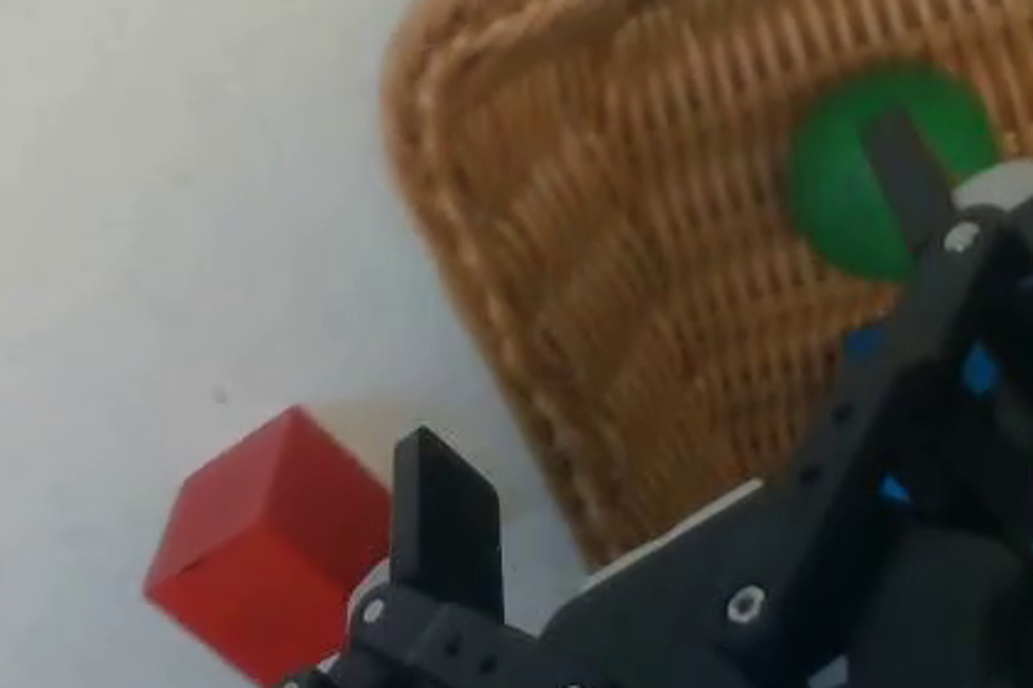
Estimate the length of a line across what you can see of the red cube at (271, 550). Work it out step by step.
Real span ≈ 7.0 cm
Endpoints: (202, 640), (352, 446)
Span in the image = √((352 − 202)² + (640 − 446)²) = 245 px
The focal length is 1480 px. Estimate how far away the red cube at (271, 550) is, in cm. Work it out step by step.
Distance from the camera = focal length × real span ÷ span in the image = 1480 × 7.0 ÷ 245 = 42.3 cm
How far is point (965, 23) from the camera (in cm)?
31.1
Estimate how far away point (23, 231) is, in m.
0.392
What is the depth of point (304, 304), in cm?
39.8
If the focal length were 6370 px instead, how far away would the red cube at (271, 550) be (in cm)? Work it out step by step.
Distance from the camera = focal length × real span ÷ span in the image = 6370 × 7.0 ÷ 245 = 182.0 cm
